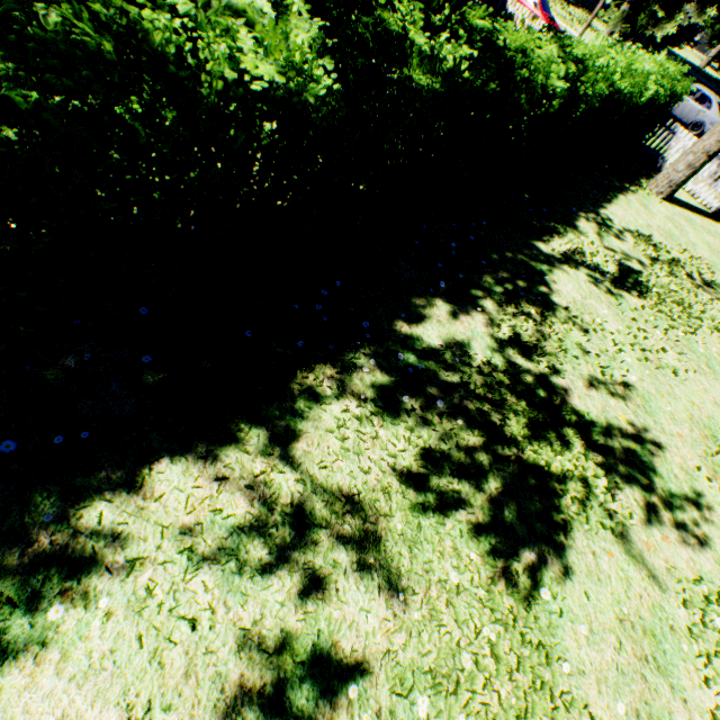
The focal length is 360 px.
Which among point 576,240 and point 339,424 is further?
point 576,240

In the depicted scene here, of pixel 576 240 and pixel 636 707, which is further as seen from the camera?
pixel 576 240

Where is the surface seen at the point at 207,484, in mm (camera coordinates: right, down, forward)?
(-1283, 1046, 3029)

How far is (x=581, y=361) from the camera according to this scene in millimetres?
5750

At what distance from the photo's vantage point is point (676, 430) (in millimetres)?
5699

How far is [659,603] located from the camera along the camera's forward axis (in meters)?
3.96

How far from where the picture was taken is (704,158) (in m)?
10.8

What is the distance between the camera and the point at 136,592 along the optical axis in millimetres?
2531

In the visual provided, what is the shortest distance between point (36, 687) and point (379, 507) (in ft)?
8.34

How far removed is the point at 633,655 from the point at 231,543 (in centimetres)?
406

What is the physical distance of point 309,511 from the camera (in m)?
3.20

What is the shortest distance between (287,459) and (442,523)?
1.64m

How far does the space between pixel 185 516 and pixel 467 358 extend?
147 inches

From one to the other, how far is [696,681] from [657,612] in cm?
61

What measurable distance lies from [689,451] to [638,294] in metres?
3.68

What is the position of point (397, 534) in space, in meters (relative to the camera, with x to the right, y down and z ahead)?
(0.35, 1.62, 3.33)

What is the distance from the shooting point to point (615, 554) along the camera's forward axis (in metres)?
4.10

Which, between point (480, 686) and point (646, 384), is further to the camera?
point (646, 384)

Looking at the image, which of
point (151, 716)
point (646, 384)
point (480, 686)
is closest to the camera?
point (151, 716)

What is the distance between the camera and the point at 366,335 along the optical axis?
4473 millimetres

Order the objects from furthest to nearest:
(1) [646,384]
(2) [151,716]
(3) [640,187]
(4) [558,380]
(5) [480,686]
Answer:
1. (3) [640,187]
2. (1) [646,384]
3. (4) [558,380]
4. (5) [480,686]
5. (2) [151,716]

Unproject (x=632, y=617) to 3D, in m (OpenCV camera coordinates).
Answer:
(2.85, 2.69, 3.77)

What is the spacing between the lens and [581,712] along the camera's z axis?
3100 mm
